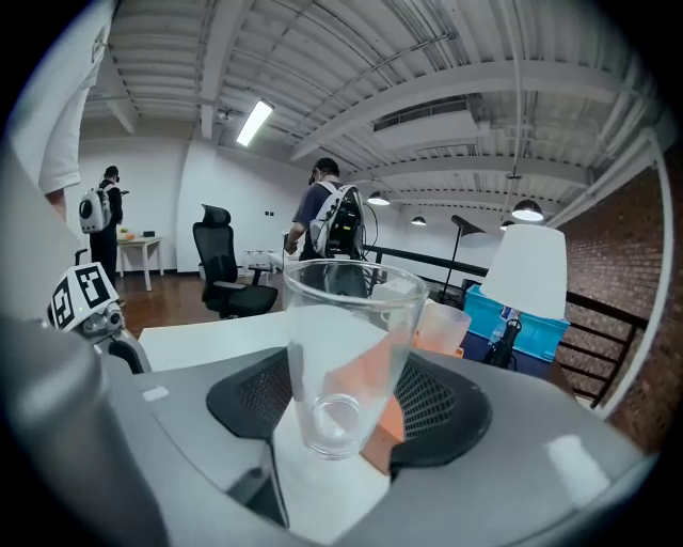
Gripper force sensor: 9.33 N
Question: How far is point (400, 232) beyond point (242, 203) as seen from the camera in centimetres? Roughly is fine. Don't use digits.
Answer: two hundred thirty-one centimetres

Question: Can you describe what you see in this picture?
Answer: A wrist-level fisheye view shows a clear cup in front of a white table, with a lamp and a blue bin to the right, and people wearing backpacks in a large room with a white beamed ceiling and a brick wall.

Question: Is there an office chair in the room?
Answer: Yes, there is a black office chair in the room.

Question: Estimate depth: point (266, 137). (Unit: centimetres) Roughly is fine. Don't use digits.
Answer: two hundred sixty-eight centimetres

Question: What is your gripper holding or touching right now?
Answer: A clear, empty cup.

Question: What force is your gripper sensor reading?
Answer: My gripper force sensor reads 9.33 N.

Question: Compute the depth of point (380, 125) in camera coordinates. (Unit: centimetres) Roughly is fine. Don't use digits.
Answer: one hundred ninety centimetres

Question: Tell me the distance from the viewpoint to the pink cup seen at (442, 327). (Unit: centimetres) Roughly is fine. Don't use digits.
Answer: twenty-one centimetres

